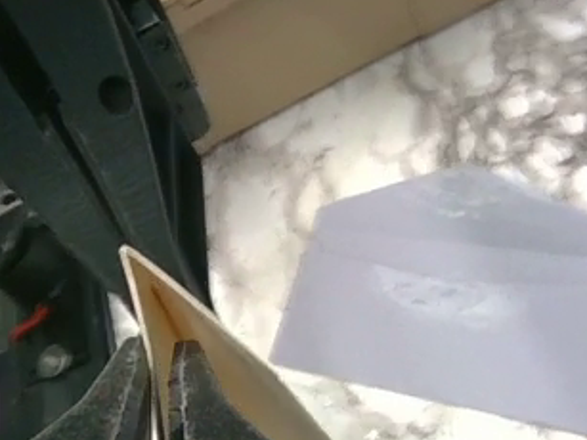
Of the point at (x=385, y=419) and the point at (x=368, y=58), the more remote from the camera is the point at (x=368, y=58).
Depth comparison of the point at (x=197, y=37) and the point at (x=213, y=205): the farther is the point at (x=213, y=205).
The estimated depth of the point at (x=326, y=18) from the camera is 0.587 m.
